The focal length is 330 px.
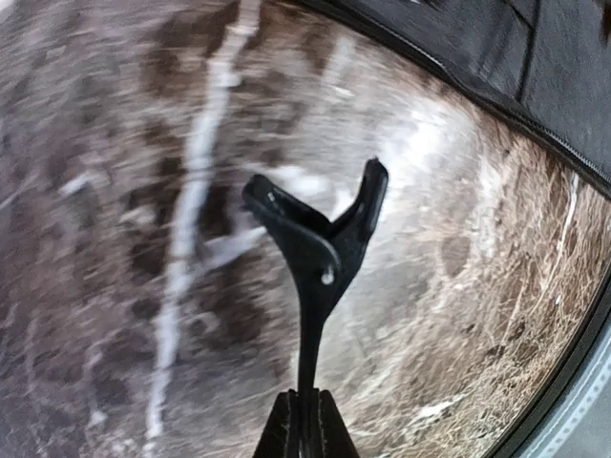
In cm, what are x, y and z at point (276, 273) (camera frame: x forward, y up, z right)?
(10.4, -1.4, -0.7)

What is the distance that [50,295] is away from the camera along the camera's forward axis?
92mm

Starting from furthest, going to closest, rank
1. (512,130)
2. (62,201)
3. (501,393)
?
(501,393) → (512,130) → (62,201)

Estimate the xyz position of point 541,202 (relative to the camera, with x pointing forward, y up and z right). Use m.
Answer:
(0.120, 0.012, 0.111)

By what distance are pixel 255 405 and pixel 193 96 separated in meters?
0.111

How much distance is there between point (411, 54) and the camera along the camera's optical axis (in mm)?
93

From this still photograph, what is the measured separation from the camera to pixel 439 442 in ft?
0.460

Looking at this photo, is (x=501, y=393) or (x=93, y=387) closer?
(x=93, y=387)

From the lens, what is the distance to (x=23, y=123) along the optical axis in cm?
7.9

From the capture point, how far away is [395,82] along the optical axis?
0.099 meters

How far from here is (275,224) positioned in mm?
69

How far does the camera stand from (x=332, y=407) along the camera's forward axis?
0.077m

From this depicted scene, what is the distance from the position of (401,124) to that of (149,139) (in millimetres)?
81

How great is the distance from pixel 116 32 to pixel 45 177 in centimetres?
5.2

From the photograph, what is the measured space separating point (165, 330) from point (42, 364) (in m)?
0.060

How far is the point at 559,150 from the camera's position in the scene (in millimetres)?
104

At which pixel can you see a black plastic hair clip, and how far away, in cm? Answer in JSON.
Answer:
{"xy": [320, 239], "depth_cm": 6.7}

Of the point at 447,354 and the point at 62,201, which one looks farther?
the point at 447,354
